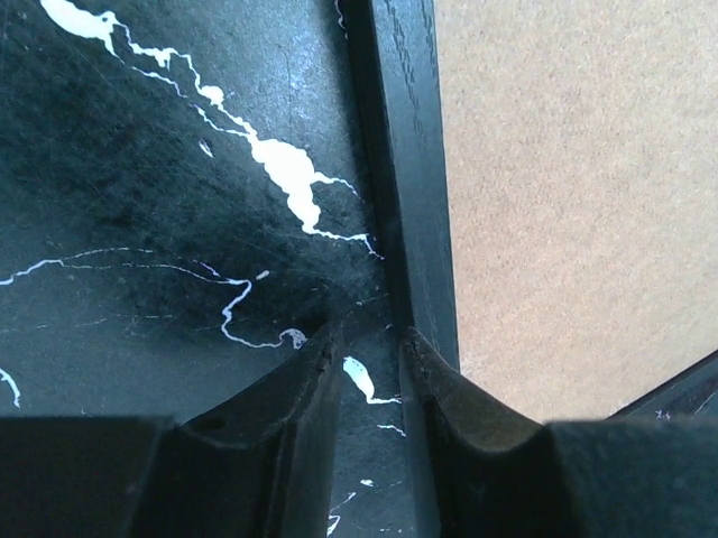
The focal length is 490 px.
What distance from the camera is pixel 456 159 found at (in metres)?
0.133

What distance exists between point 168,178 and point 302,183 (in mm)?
32

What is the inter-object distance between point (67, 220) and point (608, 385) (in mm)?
233

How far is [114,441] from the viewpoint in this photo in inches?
1.30

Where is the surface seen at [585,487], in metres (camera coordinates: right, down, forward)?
(0.015, 0.014, 0.030)

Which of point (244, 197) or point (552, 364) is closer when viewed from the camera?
point (244, 197)

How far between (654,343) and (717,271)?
0.148ft

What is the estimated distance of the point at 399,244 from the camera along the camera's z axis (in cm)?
13.9

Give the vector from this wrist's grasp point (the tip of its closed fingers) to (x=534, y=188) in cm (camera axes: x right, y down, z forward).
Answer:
(5.2, -4.4, 0.1)

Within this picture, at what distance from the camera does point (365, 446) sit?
7.28 inches

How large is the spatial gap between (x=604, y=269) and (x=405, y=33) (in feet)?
0.412

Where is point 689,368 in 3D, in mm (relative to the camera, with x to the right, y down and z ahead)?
(191, 57, 269)

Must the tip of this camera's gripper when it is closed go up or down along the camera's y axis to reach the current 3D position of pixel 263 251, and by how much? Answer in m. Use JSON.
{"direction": "up", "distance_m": 0.024}

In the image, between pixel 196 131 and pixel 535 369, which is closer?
pixel 196 131

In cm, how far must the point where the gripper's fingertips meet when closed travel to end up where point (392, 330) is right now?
1.6

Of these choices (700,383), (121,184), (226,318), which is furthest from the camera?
(700,383)

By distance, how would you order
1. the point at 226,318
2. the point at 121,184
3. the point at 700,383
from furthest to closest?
the point at 700,383
the point at 226,318
the point at 121,184

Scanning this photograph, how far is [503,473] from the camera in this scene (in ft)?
0.146

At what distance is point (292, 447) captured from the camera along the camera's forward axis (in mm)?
71

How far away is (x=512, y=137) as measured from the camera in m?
0.137

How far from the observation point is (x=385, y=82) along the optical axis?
0.371 feet

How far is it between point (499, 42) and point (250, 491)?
11.7cm

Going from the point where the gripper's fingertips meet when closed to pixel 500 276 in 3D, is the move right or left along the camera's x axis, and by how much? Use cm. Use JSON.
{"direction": "right", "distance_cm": 4.5}

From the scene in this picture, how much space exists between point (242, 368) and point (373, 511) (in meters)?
0.108

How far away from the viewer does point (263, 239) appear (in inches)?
5.00

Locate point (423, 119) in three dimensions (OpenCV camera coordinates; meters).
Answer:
(0.016, -0.037, 0.121)

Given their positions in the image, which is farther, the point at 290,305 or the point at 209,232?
the point at 290,305
